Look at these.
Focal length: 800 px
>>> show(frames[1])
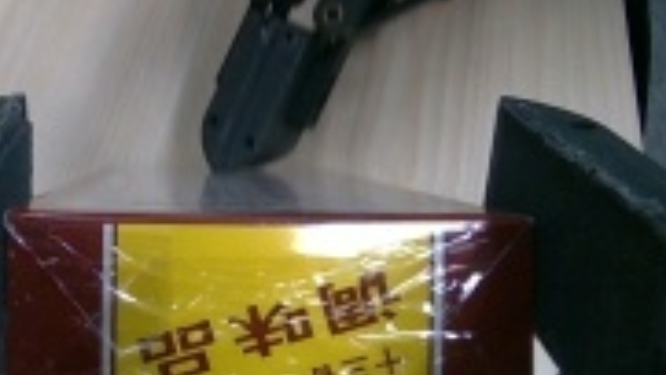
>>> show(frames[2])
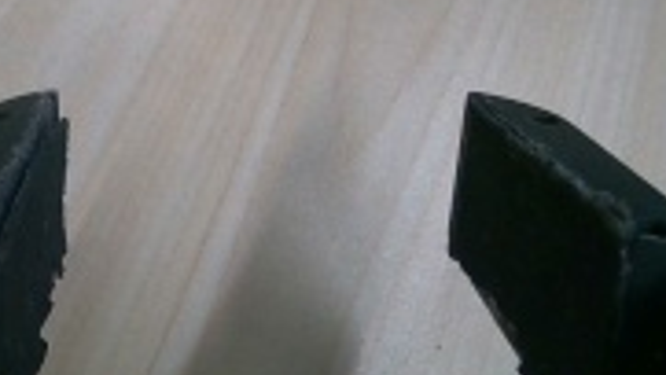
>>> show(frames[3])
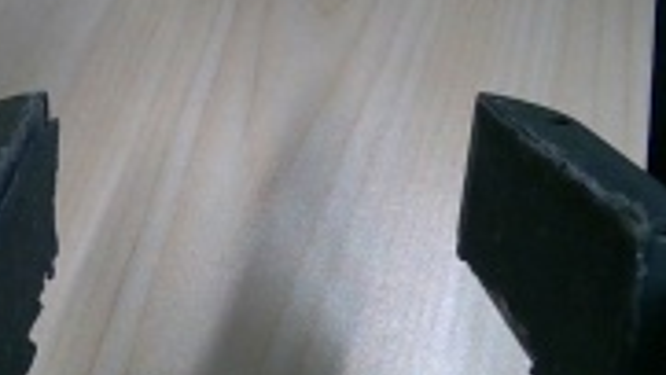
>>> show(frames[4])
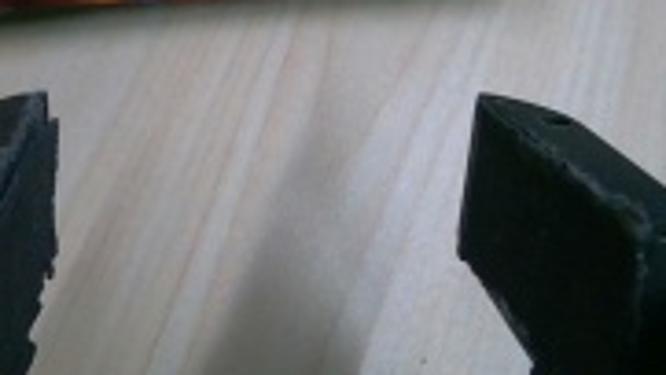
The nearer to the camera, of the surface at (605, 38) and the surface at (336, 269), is the surface at (336, 269).
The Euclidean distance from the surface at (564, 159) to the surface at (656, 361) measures 2 centimeters.
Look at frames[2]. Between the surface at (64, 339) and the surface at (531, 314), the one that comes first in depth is the surface at (531, 314).
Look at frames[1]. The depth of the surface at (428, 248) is 8 centimeters.
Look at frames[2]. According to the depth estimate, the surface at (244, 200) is 13 centimeters from the camera.
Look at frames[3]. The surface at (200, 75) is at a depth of 14 centimeters.
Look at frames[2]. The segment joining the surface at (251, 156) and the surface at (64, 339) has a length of 4 centimeters.
